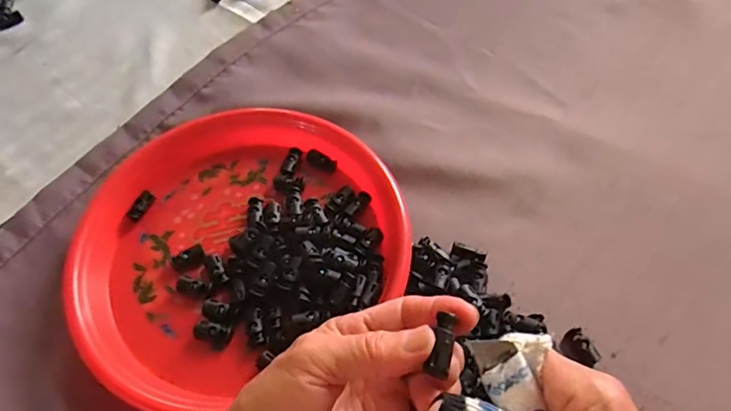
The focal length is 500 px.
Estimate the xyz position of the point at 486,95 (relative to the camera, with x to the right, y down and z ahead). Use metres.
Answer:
(0.116, -0.106, 0.484)

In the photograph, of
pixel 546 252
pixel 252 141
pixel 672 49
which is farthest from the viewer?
pixel 672 49

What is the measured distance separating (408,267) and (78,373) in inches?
10.41

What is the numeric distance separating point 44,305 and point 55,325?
21 mm

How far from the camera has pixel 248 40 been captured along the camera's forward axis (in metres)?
0.520

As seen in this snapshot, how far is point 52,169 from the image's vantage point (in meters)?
0.466

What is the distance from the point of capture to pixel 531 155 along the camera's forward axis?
1.474 ft

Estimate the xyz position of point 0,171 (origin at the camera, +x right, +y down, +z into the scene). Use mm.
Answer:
(-332, -31, 458)

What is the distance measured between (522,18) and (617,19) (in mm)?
102

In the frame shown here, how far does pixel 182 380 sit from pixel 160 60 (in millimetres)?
328

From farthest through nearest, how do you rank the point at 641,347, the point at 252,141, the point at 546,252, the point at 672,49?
the point at 672,49 > the point at 252,141 > the point at 546,252 > the point at 641,347

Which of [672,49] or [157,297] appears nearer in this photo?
[157,297]

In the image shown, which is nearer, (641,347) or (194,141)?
(641,347)

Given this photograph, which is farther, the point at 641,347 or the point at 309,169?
the point at 309,169

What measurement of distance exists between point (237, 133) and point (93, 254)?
0.152 m

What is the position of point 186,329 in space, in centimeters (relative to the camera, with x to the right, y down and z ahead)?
(-13.5, 9.3, 37.9)

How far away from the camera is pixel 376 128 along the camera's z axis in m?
0.462

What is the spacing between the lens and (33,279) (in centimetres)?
41.1

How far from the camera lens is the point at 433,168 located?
44.8cm

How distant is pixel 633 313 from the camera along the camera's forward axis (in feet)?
1.245

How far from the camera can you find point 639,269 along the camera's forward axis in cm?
39.5

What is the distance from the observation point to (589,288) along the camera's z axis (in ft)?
1.275

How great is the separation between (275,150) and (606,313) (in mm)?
302
